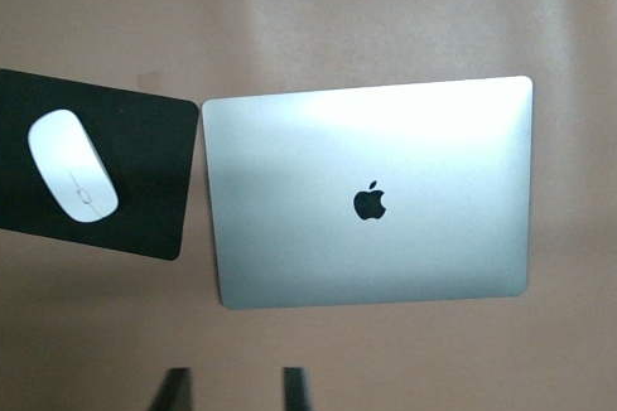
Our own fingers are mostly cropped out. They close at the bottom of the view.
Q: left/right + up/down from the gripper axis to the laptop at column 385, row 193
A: right by 5 in; up by 2 in
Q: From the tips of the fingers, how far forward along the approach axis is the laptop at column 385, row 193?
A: around 12 in
